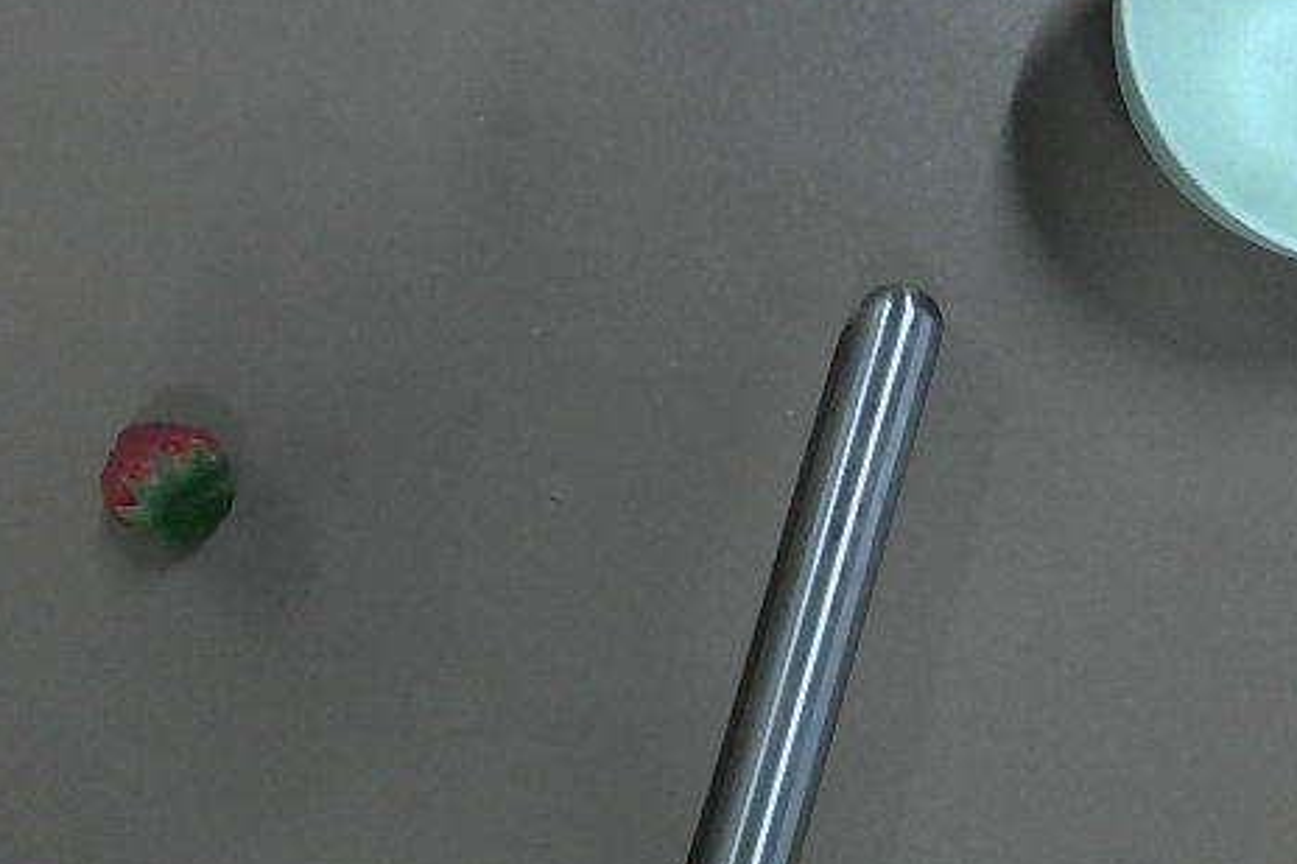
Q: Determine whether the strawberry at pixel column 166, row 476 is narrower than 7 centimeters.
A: yes
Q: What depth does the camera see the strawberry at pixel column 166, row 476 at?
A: 335 millimeters
